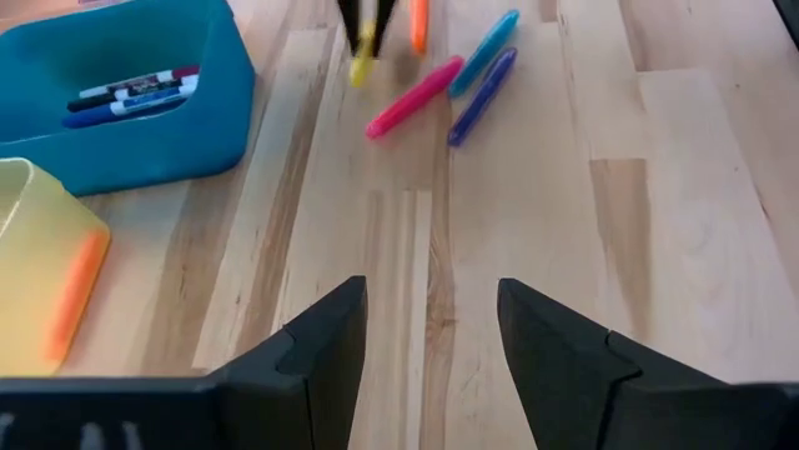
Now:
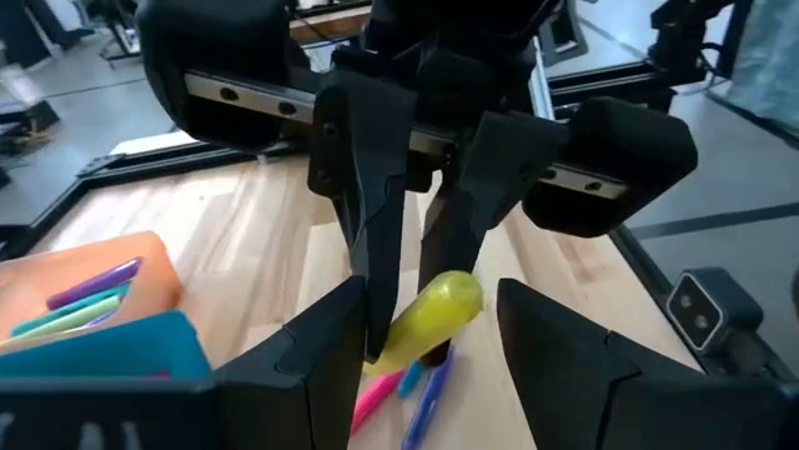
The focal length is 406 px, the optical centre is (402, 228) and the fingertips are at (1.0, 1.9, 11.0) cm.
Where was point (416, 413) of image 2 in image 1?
[468, 105]
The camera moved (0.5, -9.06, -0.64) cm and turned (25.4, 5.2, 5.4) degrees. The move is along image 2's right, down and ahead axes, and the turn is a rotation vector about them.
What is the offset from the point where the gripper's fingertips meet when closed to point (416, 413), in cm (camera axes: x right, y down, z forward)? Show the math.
Match in image 1: (468, 105)
Lens distortion: small
Without the rotation = (468, 105) rotated by (-25.4, -5.2, -5.4) degrees = (426, 285)
Disparity in y = 285 - 413 = -128 px
Pixels from centre = 285 - 228 = 57 px
Depth = (focal length * move down - pixels from centre * move ahead) / disparity = (406 * (-9.06) - 57 * (-0.64)) / (-128) = (-3678.36 - (-36.48)) / (-128) = -3641.88 / (-128) = 28.5 cm
Right of the camera = (x - centre x) * depth / focal length = (416 - 402) * 28.5 / 406 = 1.0 cm
Down from the camera = (y - centre y) * depth / focal length = (413 - 228) * 28.5 / 406 = 13.0 cm
From the fingertips = (right, down, depth) - fingertips = (1.0, 13.0, 28.5) - (1.0, 1.9, 11.0) = (0.0, 11.1, 17.5) cm
Between the fingers? no
